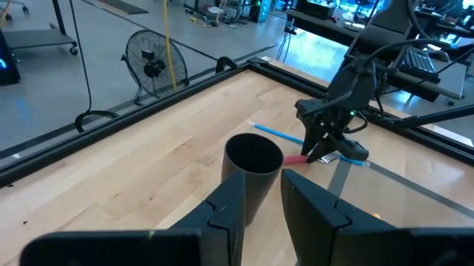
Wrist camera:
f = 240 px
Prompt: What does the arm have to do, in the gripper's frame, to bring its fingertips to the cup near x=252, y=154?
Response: 0.9 cm right, 8.9 cm down, 22.1 cm forward

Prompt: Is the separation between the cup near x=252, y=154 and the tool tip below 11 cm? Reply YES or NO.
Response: NO

